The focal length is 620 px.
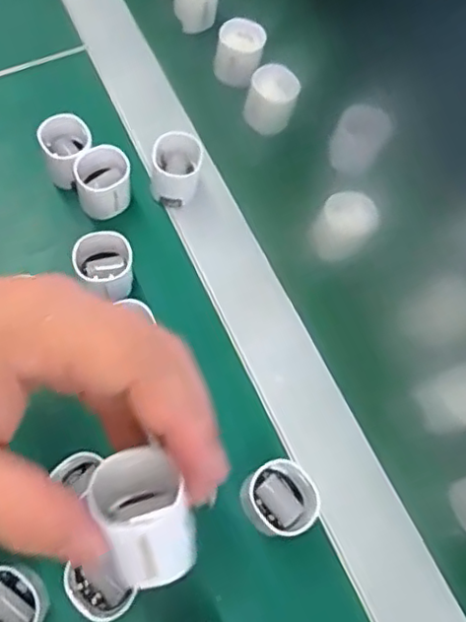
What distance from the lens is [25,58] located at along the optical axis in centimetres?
39.4

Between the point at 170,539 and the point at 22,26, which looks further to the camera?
the point at 22,26

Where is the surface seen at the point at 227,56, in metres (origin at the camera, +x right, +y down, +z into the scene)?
(-0.004, -0.168, 0.395)

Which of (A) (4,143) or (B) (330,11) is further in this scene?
(B) (330,11)

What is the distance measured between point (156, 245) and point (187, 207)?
0.053m

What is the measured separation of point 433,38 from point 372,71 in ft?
0.297

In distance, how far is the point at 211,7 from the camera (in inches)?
16.24

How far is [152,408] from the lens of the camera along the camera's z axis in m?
0.186

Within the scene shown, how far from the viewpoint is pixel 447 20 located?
2.789 ft

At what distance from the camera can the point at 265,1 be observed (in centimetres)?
93.3

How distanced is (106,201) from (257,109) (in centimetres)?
11.9

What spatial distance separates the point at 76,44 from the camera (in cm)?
39.7

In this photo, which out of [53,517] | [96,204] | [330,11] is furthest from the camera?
[330,11]

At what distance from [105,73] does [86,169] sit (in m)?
0.101

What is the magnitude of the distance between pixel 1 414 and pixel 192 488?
6.5 centimetres

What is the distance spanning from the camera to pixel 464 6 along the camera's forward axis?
836 mm

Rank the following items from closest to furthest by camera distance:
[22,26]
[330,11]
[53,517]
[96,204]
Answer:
[53,517], [96,204], [22,26], [330,11]

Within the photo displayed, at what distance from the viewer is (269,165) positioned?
0.985m

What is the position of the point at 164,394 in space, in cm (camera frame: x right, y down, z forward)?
(-2.1, 2.3, 18.6)

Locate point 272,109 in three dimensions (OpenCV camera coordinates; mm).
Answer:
(25, -130, 392)

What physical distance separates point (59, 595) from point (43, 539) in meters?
0.121

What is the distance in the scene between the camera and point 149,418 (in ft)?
0.610
